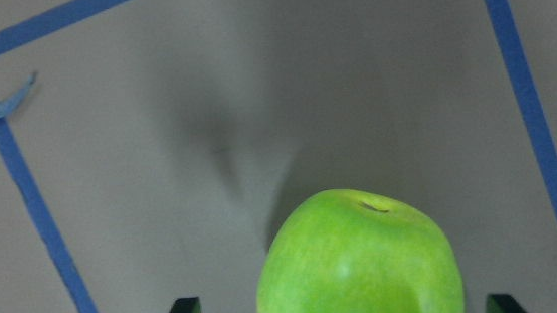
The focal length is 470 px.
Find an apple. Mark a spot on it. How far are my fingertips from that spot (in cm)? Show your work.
Where the fingertips would meet: pixel (340, 306), depth: about 16.0 cm
Apple: pixel (360, 297), depth: about 15.5 cm
Ahead = object depth - fingertip depth = 15.5 - 16.0 = -0.5 cm
Right of the fingertips: about 0.6 cm
Down from the fingertips: about -0.5 cm
Straight-line distance = sqrt(ahead^2 + right^2 + down^2) = sqrt((-0.5)^2 + 0.6^2 + (-0.5)^2) = 0.9 cm
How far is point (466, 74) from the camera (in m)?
0.21
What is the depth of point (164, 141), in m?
0.22
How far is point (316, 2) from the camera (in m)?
0.21
